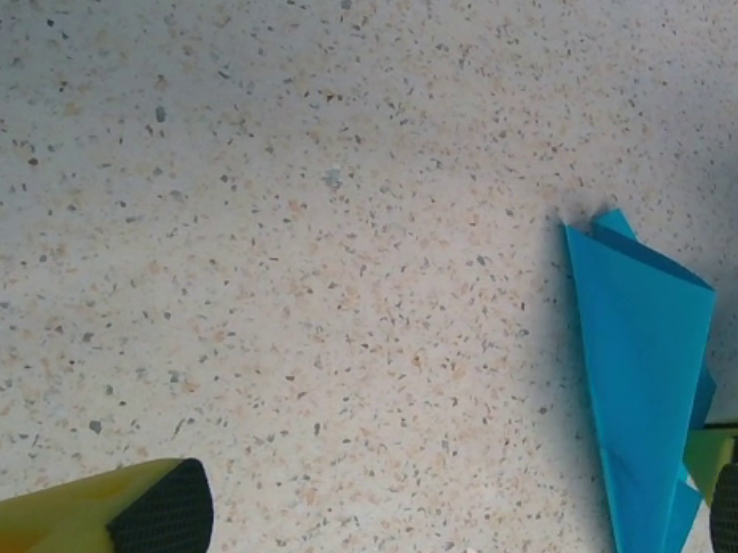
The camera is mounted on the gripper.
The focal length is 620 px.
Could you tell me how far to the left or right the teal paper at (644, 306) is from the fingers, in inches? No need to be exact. 3 right
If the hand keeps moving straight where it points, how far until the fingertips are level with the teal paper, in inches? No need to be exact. 6
